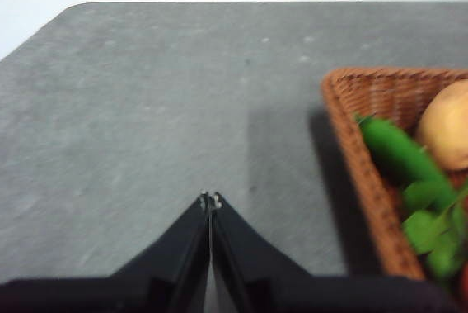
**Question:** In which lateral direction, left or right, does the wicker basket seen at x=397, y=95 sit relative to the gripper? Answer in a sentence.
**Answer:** The lateral correction needed for the wicker basket is to the right.

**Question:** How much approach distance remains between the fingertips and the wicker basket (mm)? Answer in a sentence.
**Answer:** The forward distance from the fingertips along the approach axis to the wicker basket is 215 mm.

